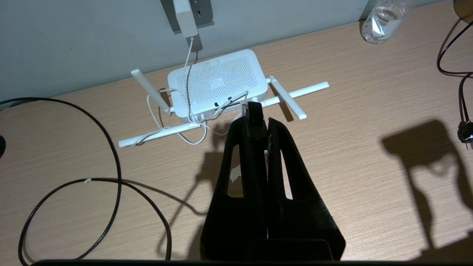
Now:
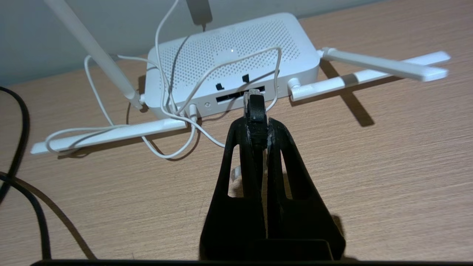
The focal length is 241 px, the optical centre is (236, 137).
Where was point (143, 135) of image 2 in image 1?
[178, 132]
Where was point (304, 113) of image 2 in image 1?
hidden
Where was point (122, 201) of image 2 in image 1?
[173, 166]
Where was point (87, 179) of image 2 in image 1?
[149, 157]
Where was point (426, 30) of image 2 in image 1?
[326, 60]
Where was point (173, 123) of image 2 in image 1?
[193, 125]
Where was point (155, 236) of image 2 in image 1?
[195, 181]
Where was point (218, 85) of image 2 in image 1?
[215, 103]
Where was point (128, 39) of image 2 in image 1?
[148, 63]
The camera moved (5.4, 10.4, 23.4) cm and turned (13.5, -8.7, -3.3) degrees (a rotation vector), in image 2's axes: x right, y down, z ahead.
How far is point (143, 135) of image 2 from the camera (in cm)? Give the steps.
Match in image 1: (178, 132)
Lens distortion: small
Without the rotation = (178, 132) rotated by (-13.5, 8.7, 3.3) degrees = (214, 187)
Parallax in x = 214 - 143 = 71 px
Pixels from centre = 214 - 236 = -22 px
Depth = (focal length * move right - pixels from centre * move ahead) / parallax = (241 * 5.4 - (-22) * 23.4) / 71 = (1301.4 - (-514.8)) / 71 = 1816.2 / 71 = 25.6 cm
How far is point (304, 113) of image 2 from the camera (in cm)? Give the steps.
Match in image 1: hidden, so can't triangulate
Estimated depth ≈ 26.2 cm
